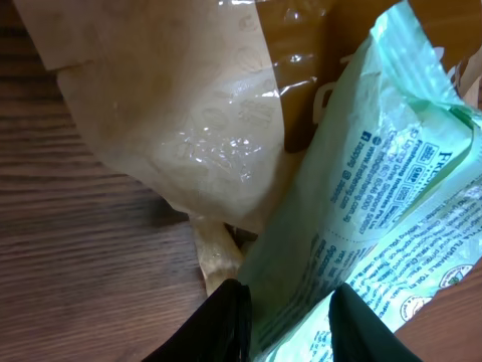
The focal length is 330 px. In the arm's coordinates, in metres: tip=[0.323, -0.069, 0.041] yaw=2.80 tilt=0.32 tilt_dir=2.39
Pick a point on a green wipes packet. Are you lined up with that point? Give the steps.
Green wipes packet: at (417, 180)
Going straight down, the gripper lands at: (284, 297)
Offset right in the image ≈ 0.026 m
Offset up in the image ≈ 0.042 m
Image right, in the arm's axes = (cos(yaw), sin(yaw)) = (cos(2.80), sin(2.80)) = (-0.942, 0.335)
Image up, in the arm's axes = (-sin(yaw), cos(yaw)) = (-0.335, -0.942)
Move = offset right × image right + offset up × image up = 0.026 × (-0.942, 0.335) + 0.042 × (-0.335, -0.942) = (-0.039, -0.031) m
Goal = tip + move = (0.323, -0.069) + (-0.039, -0.031) = (0.284, -0.100) m
Distance to move = √((-0.039)² + (-0.031)²) = 0.050 m
Lined up (within 0.02 m)? 0.050 ≥ 0.02, so no
